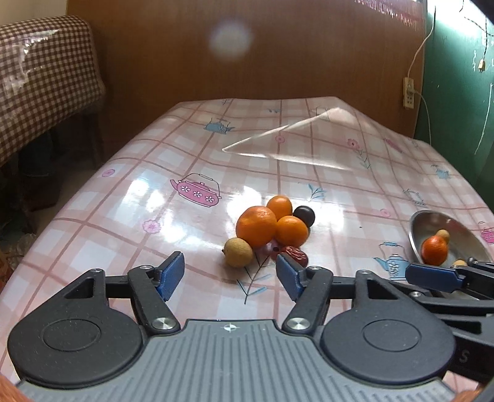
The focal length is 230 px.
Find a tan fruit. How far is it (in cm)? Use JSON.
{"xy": [237, 251], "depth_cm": 18.6}
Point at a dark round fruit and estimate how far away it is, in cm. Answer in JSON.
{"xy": [304, 212], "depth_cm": 23.5}
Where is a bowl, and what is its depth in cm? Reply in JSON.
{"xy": [426, 222], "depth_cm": 23.5}
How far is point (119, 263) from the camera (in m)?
0.158
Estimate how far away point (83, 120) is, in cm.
83.7
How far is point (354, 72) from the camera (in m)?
0.739
